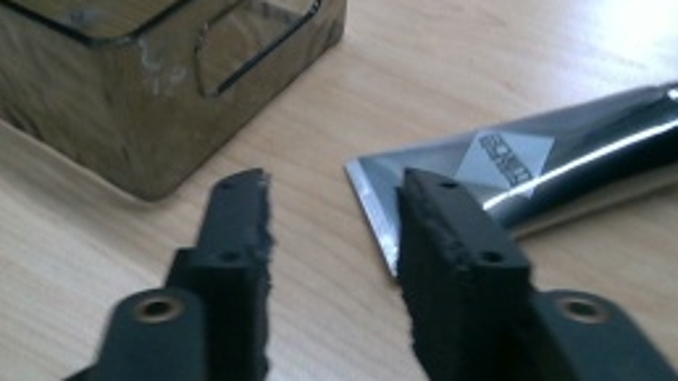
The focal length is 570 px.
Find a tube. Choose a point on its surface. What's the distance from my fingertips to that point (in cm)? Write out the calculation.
Where the fingertips would meet: pixel (330, 227), depth ≈ 11.2 cm
Tube: pixel (550, 164), depth ≈ 20.9 cm
Forward = object depth − fingertip depth = 20.9 − 11.2 = 9.7 cm
Right of the fingertips ≈ 8.9 cm
Down from the fingertips ≈ -1.6 cm
Distance = √(forward² + right² + down²) = √(9.7² + 8.9² + (-1.6)²) = 13.3 cm
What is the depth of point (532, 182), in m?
0.207
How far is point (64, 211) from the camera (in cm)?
22.9
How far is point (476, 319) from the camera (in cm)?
7.4
